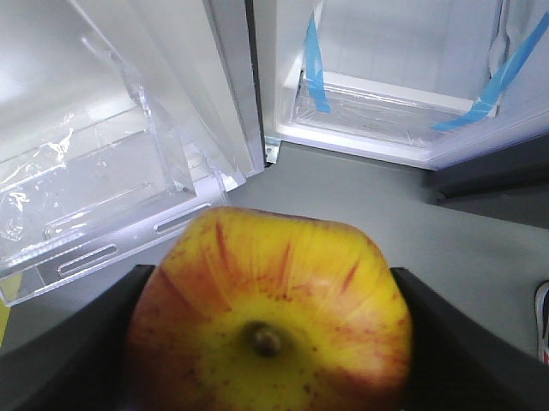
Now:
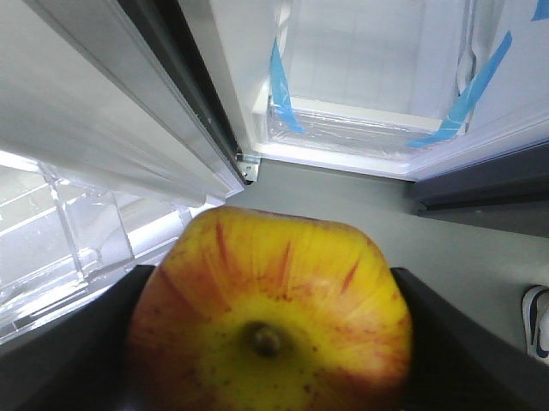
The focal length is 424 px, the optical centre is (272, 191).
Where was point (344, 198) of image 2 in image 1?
[362, 184]
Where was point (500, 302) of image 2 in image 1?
[513, 295]
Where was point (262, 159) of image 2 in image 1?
[282, 142]
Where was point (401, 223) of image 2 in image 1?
[418, 211]
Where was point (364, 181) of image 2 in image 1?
[383, 169]
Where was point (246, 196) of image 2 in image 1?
[266, 177]
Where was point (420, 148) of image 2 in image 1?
[447, 132]
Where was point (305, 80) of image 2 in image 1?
[331, 63]
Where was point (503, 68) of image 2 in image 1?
[541, 48]
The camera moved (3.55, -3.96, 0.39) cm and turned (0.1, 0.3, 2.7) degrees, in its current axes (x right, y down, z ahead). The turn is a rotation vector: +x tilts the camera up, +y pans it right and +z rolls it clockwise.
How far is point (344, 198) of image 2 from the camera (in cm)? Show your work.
Match in image 1: (362, 184)
Lens distortion: small
Without the rotation = (362, 184) rotated by (-0.1, -0.3, -2.7) degrees = (359, 181)
Parallax in y = 181 - 198 = -17 px
Pixels from centre = 181 - 191 = -10 px
Depth = (focal length × move down - pixels from centre × move ahead) / parallax = (424 × (-3.96) - (-10) × 0.39) / (-17) = (-1679.04 - (-3.9)) / (-17) = -1675.14 / (-17) = 98.5 cm
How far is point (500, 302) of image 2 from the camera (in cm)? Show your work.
Match in image 1: (513, 295)
Lens distortion: small
Without the rotation = (513, 295) rotated by (-0.1, -0.3, -2.7) degrees = (515, 284)
Parallax in y = 284 - 302 = -18 px
Pixels from centre = 284 - 191 = 93 px
Depth = (focal length × move down - pixels from centre × move ahead) / parallax = (424 × (-3.96) - 93 × 0.39) / (-18) = (-1679.04 - 36.27) / (-18) = -1715.31 / (-18) = 95.3 cm
